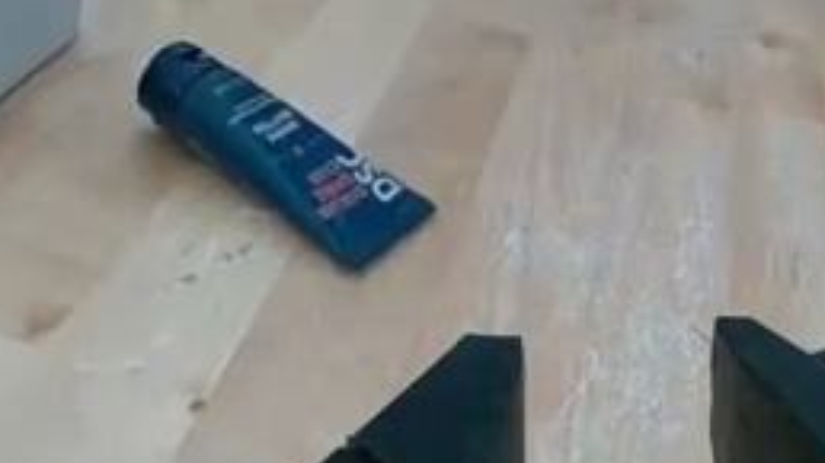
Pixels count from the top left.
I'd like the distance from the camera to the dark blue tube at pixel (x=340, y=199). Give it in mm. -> Close to 329 mm.
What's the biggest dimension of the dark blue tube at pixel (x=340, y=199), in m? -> Roughly 0.102 m.
